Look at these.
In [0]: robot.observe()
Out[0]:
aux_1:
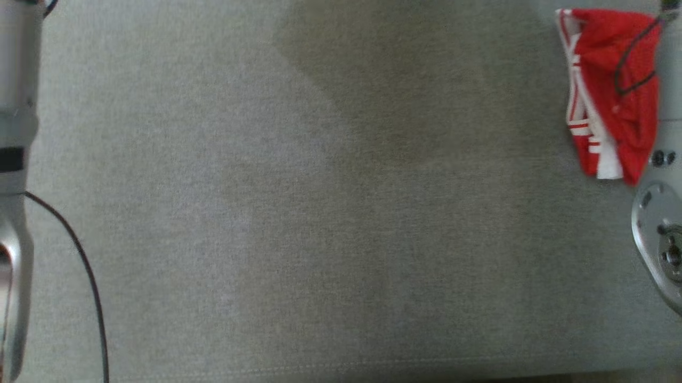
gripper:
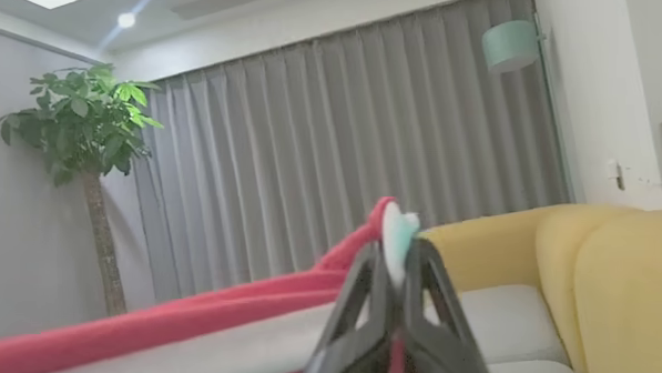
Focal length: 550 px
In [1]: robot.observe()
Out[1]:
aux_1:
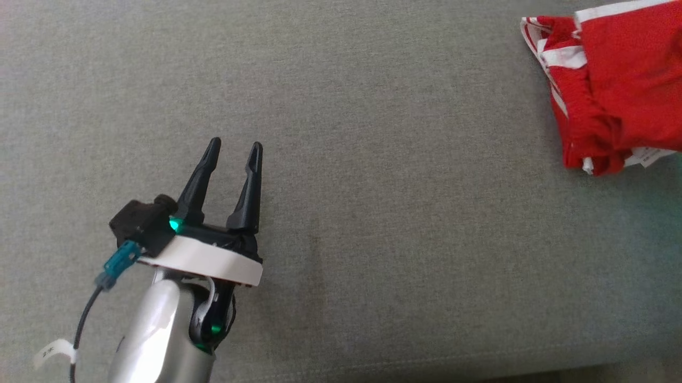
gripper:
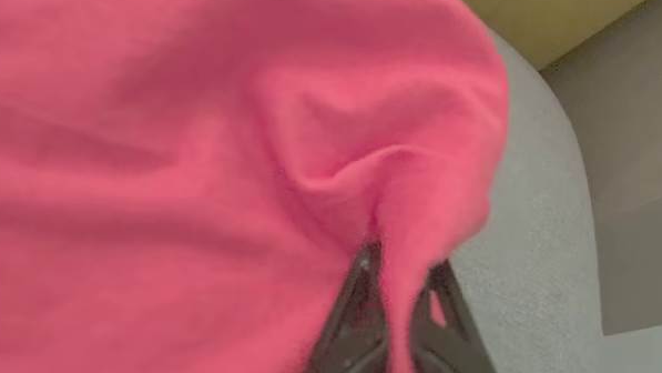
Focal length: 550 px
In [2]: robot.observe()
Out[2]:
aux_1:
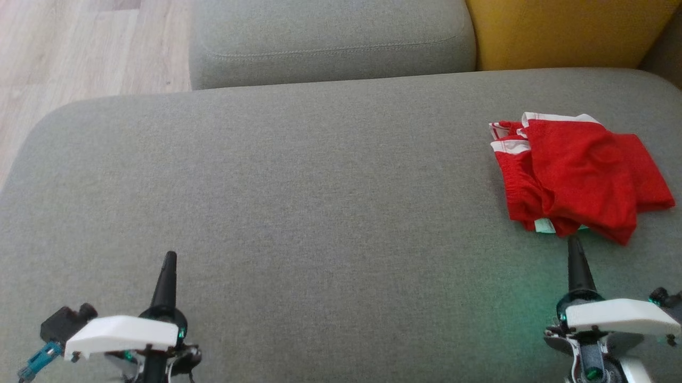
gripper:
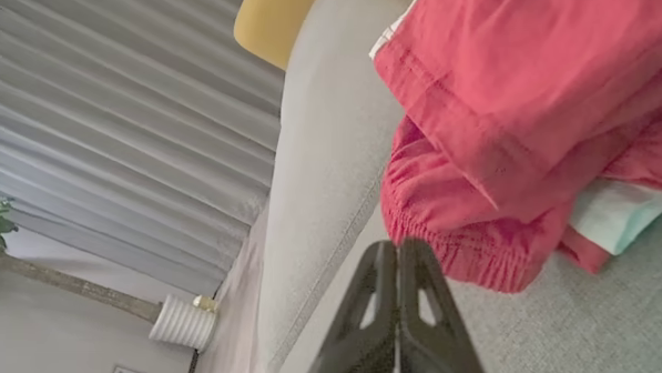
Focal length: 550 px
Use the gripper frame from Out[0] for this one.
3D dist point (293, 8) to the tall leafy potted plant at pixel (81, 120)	1.53 meters.
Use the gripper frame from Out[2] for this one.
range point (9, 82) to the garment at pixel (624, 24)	4.32 meters.
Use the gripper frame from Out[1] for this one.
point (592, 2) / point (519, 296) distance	0.27 meters.
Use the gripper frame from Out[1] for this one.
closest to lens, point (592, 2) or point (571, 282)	Point (571, 282).
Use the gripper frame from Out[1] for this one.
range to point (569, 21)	0.43 meters.
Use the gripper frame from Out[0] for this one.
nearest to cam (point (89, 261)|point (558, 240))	Point (558, 240).
